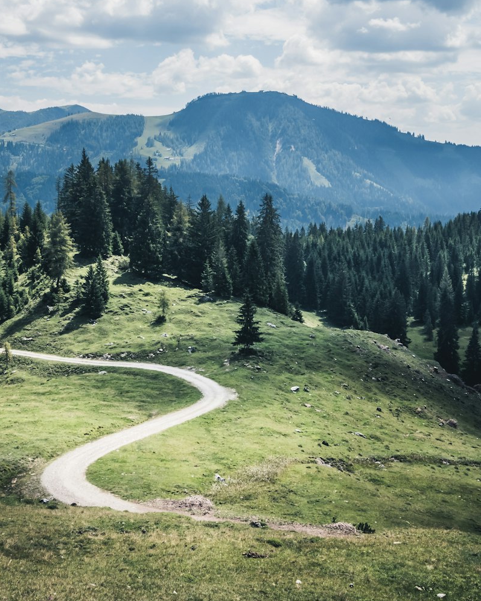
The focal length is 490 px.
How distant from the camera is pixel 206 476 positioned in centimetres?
4154

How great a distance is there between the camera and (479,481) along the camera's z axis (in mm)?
50317

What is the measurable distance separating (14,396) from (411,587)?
55972mm

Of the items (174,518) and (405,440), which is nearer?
(174,518)

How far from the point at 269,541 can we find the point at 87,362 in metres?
53.6

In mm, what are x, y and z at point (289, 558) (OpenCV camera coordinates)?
(2575, 13823, 27190)

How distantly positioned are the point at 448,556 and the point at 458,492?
19.2 meters

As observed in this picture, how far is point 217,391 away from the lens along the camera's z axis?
6539 centimetres

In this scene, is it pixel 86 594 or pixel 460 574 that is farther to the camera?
pixel 460 574

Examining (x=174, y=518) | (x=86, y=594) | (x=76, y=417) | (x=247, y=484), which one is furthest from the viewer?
(x=76, y=417)

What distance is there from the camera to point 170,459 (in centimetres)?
4458

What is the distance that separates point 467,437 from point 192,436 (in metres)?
37.4

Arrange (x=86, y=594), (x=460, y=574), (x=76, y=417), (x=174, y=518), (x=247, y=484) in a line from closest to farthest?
(x=86, y=594), (x=460, y=574), (x=174, y=518), (x=247, y=484), (x=76, y=417)

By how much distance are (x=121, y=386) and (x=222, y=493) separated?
32.4 meters

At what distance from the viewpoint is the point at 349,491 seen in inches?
1652

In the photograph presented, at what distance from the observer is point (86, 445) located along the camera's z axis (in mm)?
47530

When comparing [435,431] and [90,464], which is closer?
[90,464]

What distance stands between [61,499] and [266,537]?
50.6 ft

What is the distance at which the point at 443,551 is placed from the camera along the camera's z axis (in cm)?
2950

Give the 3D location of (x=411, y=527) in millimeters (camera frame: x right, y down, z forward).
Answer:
(11883, 15933, 36067)

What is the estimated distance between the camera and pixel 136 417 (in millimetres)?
57860

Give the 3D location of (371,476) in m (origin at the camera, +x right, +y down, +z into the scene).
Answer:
(11.87, 16.22, 46.74)

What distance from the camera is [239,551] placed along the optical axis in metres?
27.4
